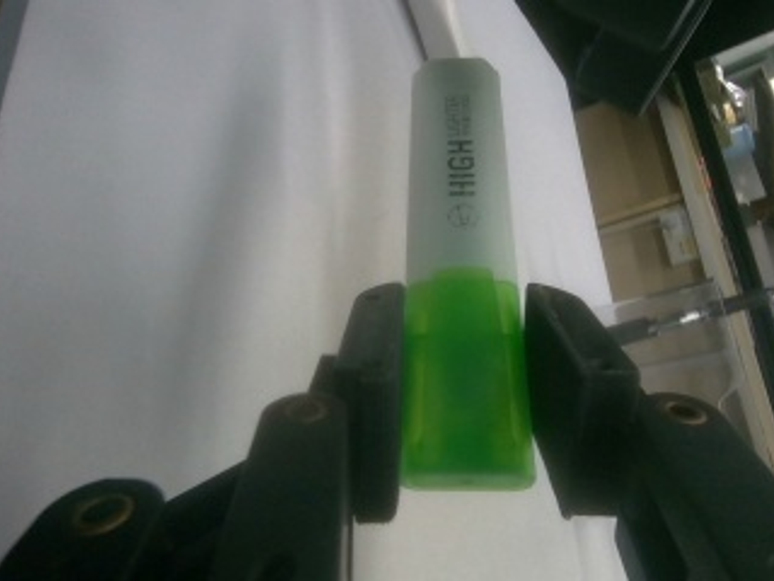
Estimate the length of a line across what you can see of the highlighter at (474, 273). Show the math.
Real span ≈ 1.9 cm
Edge pixels: (407, 273), (513, 273)
Apparent span = 513 − 407 = 106 px
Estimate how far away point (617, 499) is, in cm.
7.2
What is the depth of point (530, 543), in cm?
25.0
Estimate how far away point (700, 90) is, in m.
1.33
